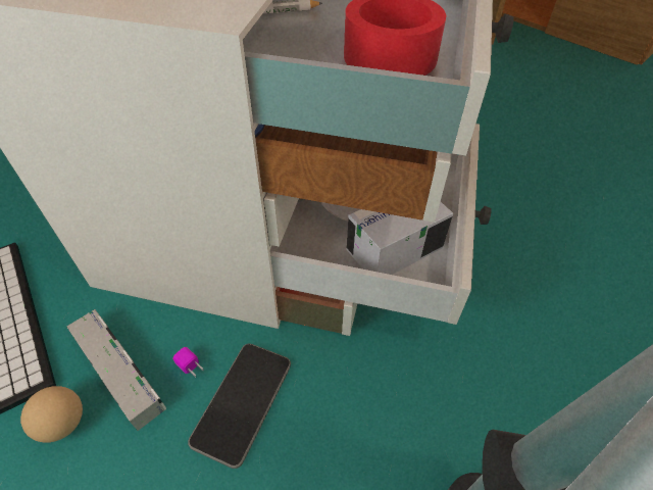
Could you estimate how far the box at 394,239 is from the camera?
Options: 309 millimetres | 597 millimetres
597 millimetres
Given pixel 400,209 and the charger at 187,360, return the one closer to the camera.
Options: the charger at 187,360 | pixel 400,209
pixel 400,209
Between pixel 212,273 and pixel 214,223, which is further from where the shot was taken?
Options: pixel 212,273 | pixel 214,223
pixel 212,273
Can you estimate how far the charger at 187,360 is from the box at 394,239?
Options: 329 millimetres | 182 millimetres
329 millimetres
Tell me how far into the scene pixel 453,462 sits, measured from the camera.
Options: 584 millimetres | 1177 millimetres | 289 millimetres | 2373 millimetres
584 millimetres
